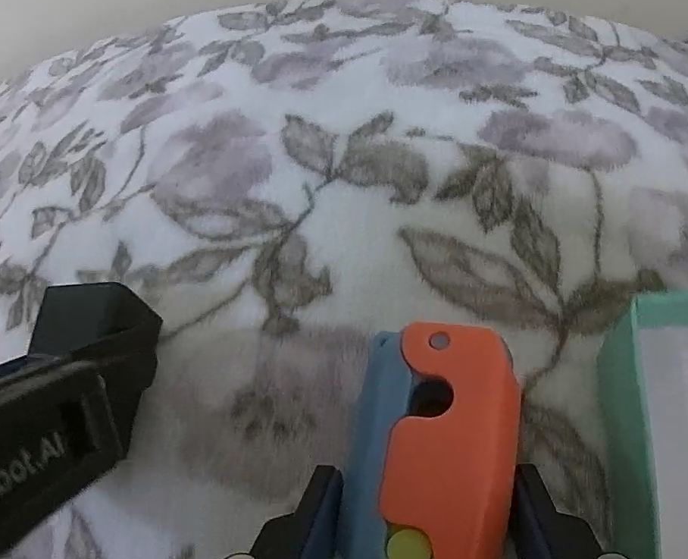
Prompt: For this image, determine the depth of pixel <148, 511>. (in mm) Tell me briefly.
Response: Pixel <148, 511> has a depth from the camera of 122 millimeters.

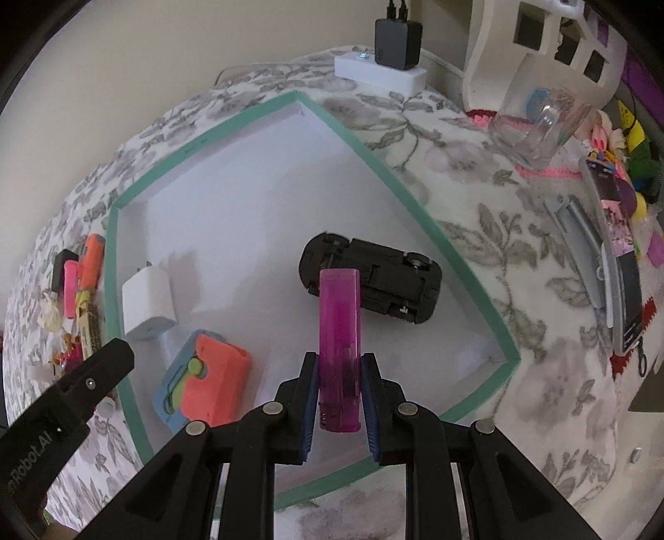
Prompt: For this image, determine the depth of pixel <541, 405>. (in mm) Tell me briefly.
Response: Pixel <541, 405> has a depth from the camera of 116 millimeters.

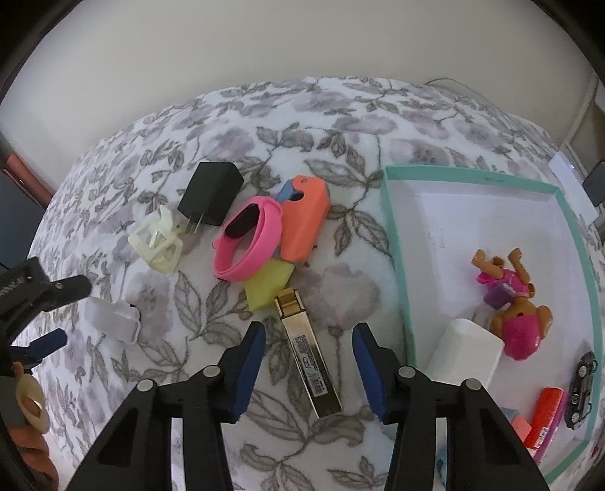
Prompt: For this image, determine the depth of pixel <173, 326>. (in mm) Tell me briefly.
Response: Pixel <173, 326> has a depth from the camera of 159 millimeters.

